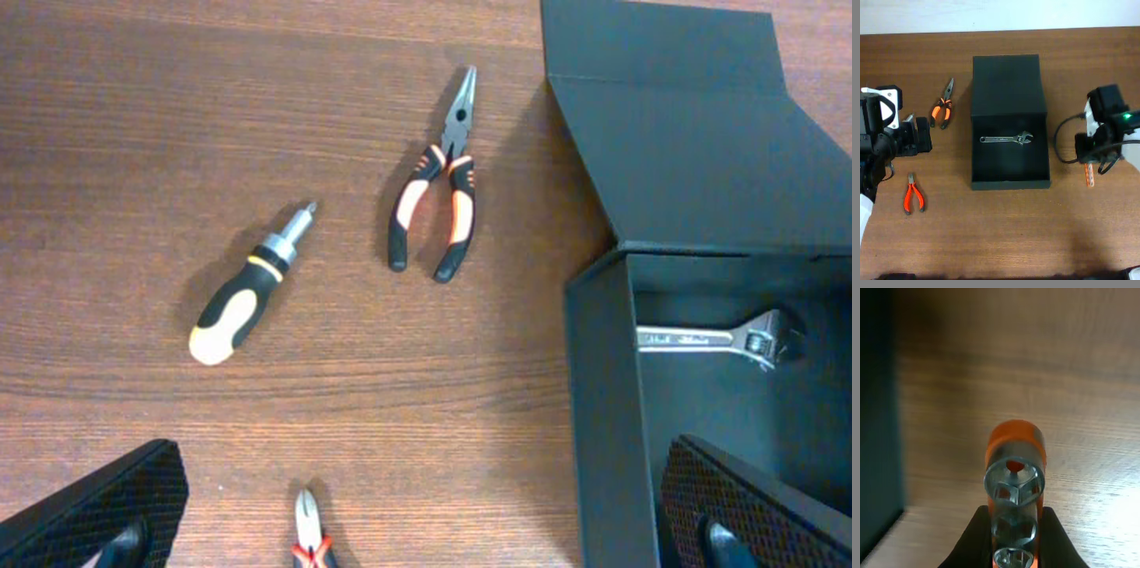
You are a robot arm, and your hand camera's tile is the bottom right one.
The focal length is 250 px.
- Give the depth of the rail at pixel (1013, 471) relative to the camera. Answer in mm. Digits only.
= 74
- distance from camera to point (1052, 528) in mm? Digits only.
= 72
- Tell me the distance between point (1061, 352) and the rail at pixel (1013, 471). Answer in mm. Digits only.
= 109
- Camera-to-point (1061, 352) range in mm? Digits only.
= 157
- How far does the camera sit from point (1009, 388) in mm? Digits only.
= 168
- How far back from the lens is point (978, 384) in mm? Digits only.
= 170
- Distance of point (1041, 369) from the lens in mm? Digits only.
= 162
